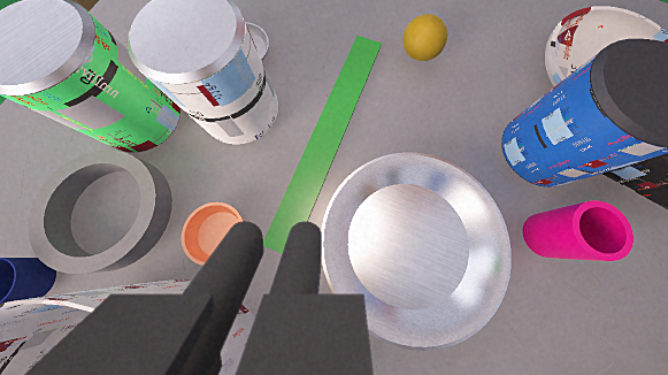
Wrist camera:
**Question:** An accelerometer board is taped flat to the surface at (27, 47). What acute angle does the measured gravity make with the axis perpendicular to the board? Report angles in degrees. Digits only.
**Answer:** 0

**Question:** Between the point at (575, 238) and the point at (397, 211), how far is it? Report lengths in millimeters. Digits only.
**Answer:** 123

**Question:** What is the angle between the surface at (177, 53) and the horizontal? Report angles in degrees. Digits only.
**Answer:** 0

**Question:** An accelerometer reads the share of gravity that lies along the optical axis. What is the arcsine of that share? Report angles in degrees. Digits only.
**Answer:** 77

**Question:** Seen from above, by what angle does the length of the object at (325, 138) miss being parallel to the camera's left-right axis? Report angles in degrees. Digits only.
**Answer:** 68

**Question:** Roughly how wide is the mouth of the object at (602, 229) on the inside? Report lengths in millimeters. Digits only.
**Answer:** 31

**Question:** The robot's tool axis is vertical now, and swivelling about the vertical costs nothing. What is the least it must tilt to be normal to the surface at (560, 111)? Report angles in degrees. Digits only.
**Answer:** 90

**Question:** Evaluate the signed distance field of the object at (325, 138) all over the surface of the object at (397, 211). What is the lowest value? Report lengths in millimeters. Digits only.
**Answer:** 25

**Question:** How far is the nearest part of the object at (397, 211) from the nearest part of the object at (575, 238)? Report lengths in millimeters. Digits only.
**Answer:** 28

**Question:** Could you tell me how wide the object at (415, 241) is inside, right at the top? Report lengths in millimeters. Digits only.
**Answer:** 141

